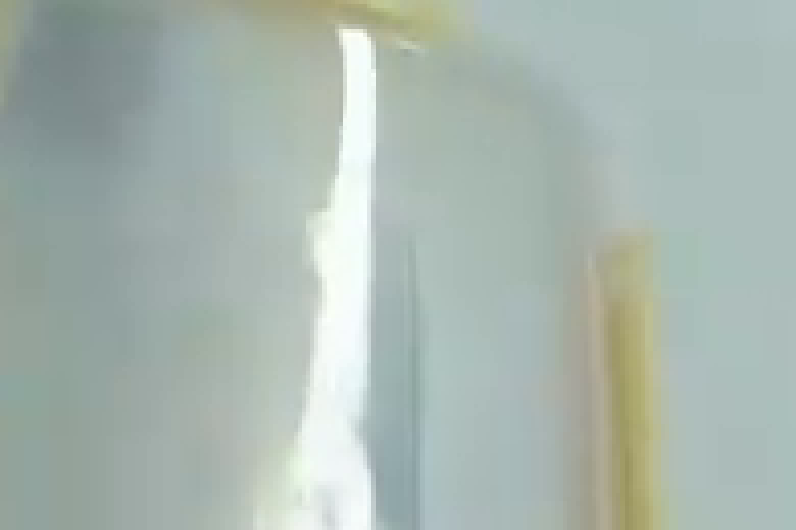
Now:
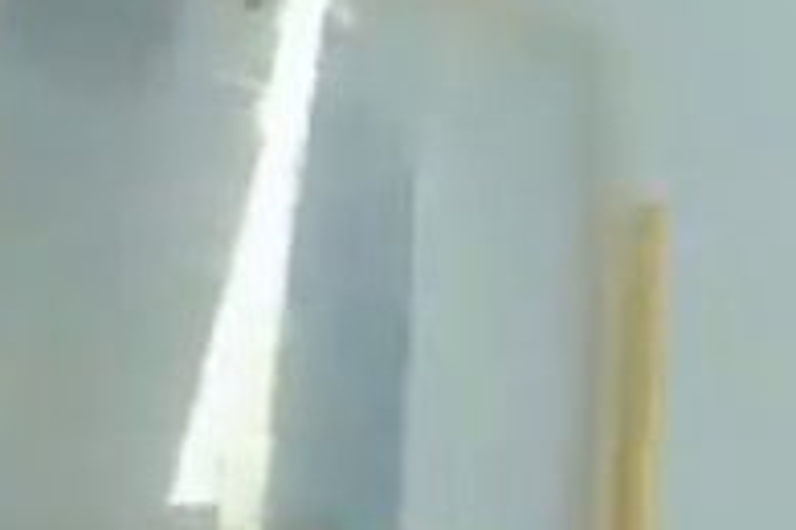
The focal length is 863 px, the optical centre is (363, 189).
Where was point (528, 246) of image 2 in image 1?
[532, 313]
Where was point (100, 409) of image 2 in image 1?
[100, 447]
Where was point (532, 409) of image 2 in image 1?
[547, 472]
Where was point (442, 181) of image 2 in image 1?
[441, 249]
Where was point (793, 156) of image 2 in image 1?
out of view
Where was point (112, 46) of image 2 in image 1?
[120, 116]
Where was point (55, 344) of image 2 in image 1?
[58, 381]
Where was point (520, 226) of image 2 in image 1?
[523, 293]
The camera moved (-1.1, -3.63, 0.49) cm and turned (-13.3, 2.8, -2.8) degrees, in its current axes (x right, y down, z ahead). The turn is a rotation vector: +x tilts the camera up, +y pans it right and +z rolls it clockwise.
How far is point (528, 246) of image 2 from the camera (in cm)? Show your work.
Match in image 1: (532, 313)
Lens distortion: small
Corrected for the turn = (532, 313) rotated by (13.3, -2.8, 2.8) degrees = (486, 118)
Shift in y = 118 - 246 = -128 px
Pixels from centre = 118 - 189 = -71 px
Depth = (focal length * move down - pixels from centre * move ahead) / shift = (863 * (-3.63) - (-71) * 0.49) / (-128) = (-3132.69 - (-34.79)) / (-128) = -3097.9 / (-128) = 24.2 cm
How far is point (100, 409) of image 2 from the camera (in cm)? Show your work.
Match in image 1: (100, 447)
Lens distortion: too large to triangulate
Depth ~ 17.8 cm
